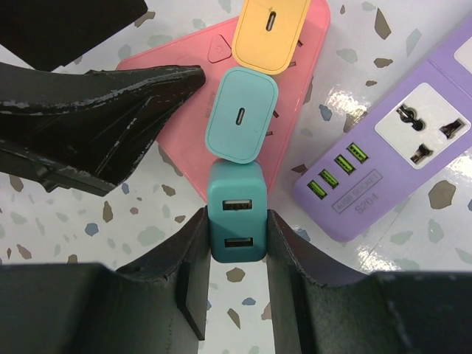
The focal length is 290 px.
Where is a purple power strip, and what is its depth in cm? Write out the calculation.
Position in the image: (394, 169)
Edge pixels: (378, 104), (439, 169)
Apparent size = sqrt((439 - 378)^2 + (169 - 104)^2) = 89 px
Real size ≈ 4.7 cm
Depth = focal length * real size / apparent size = 290 * 4.7 / 89 = 15.3 cm
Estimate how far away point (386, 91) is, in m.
0.182
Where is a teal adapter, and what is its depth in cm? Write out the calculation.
Position in the image: (237, 193)
Edge pixels: (237, 164), (237, 262)
Apparent size = 262 - 164 = 98 px
Real size ≈ 4.4 cm
Depth = focal length * real size / apparent size = 290 * 4.4 / 98 = 13.0 cm
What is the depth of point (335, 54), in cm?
18.7
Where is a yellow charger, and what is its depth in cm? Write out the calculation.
Position in the image: (269, 23)
Edge pixels: (238, 20), (297, 40)
Apparent size = sqrt((297 - 238)^2 + (40 - 20)^2) = 62 px
Real size ≈ 2.7 cm
Depth = focal length * real size / apparent size = 290 * 2.7 / 62 = 12.6 cm
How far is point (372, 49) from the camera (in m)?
0.181
